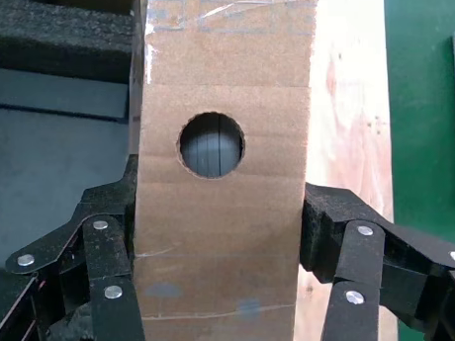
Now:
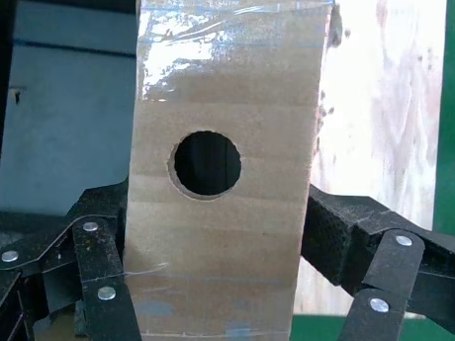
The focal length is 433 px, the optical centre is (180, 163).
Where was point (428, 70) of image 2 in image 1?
[377, 135]
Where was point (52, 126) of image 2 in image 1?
[19, 182]
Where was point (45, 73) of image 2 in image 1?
[14, 133]
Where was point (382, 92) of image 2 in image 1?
[337, 155]
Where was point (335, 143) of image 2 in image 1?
hidden
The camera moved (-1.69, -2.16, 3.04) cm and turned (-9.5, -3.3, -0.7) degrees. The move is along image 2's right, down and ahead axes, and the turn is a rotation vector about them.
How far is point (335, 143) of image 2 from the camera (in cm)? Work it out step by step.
In image 1: hidden, so can't triangulate
Estimated depth ≈ 98.6 cm
